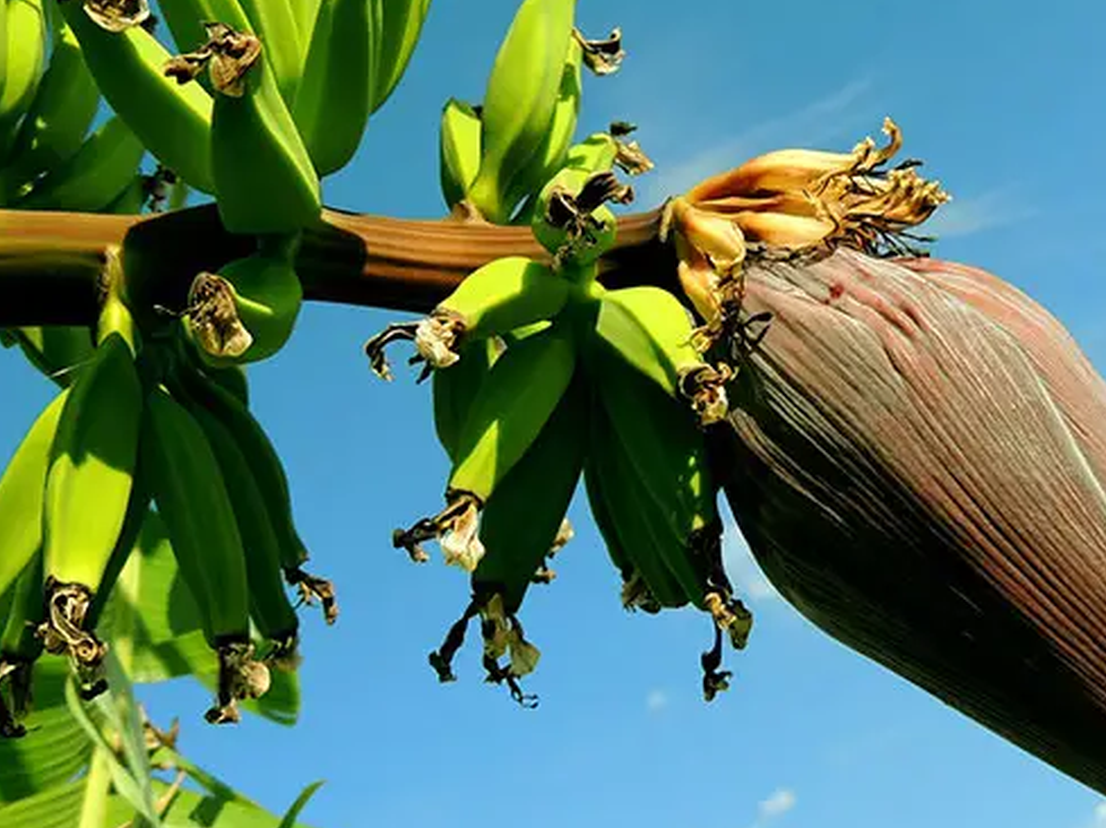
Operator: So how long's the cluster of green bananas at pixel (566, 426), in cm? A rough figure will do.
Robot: 15cm
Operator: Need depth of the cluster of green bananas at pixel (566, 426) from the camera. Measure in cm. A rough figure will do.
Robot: 70cm
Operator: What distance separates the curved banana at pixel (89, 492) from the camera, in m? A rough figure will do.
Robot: 0.64m
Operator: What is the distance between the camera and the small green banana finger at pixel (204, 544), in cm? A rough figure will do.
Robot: 67cm
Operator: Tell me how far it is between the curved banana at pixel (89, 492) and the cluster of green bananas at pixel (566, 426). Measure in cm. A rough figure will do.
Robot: 14cm
